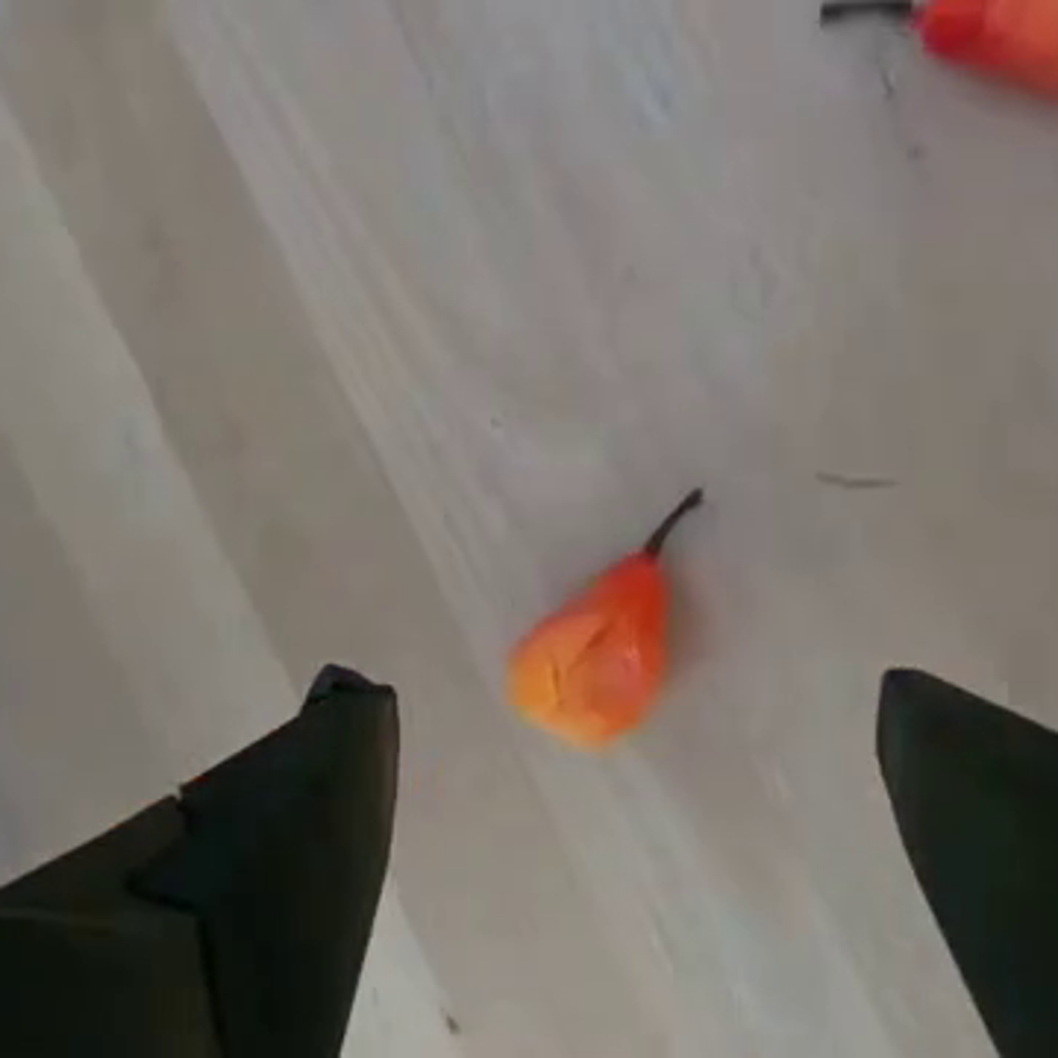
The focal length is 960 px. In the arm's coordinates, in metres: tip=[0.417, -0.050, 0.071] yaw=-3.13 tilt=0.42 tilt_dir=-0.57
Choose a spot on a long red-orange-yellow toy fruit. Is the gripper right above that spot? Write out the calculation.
Long red-orange-yellow toy fruit: pixel (592, 650)
Going straight down, the gripper lands at: (740, 596)
Gap right in the picture: about -0.022 m
Gap up in the picture: about -0.008 m
Picture right, in the arm's axes = (cos(yaw), sin(yaw)) = (cos(-3.13), sin(-3.13)) = (-1.000, -0.012)
Picture up, in the arm's axes = (-sin(yaw), cos(yaw)) = (0.012, -1.000)
Move = gap right * picture right + gap up * picture up = -0.022 * (-1.000, -0.012) + (-0.008) * (0.012, -1.000) = (0.022, 0.008) m
New position = tip + move = (0.417, -0.050) + (0.022, 0.008) = (0.439, -0.042) m
Length of the move = sqrt(0.022^2 + 0.008^2) = 0.023 m
Lined up (within 0.02 m)? 0.023 >= 0.02, so no
